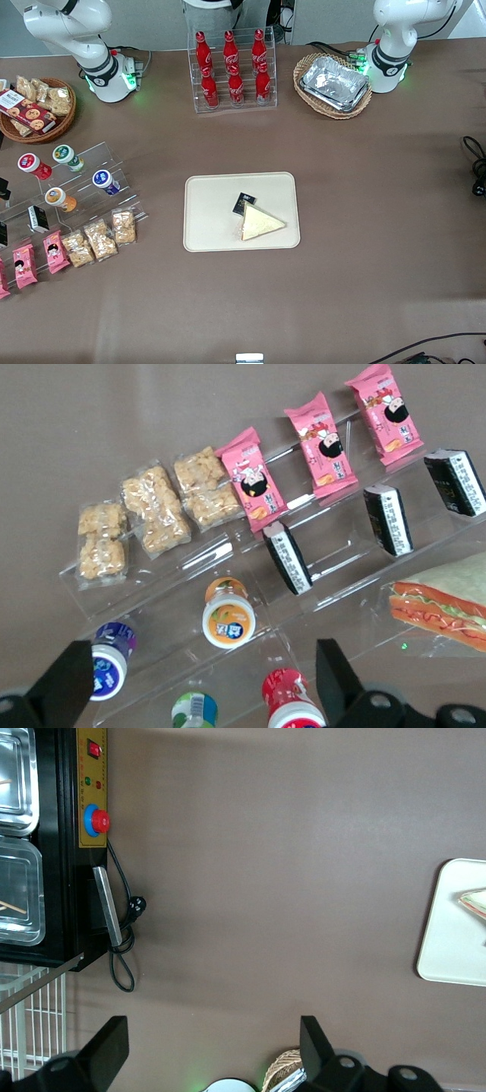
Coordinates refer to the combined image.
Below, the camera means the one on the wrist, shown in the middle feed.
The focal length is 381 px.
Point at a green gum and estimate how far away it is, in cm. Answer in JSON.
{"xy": [191, 716], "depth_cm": 37.8}
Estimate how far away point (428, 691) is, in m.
0.59
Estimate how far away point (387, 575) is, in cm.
42.2
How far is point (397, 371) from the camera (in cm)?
53.5
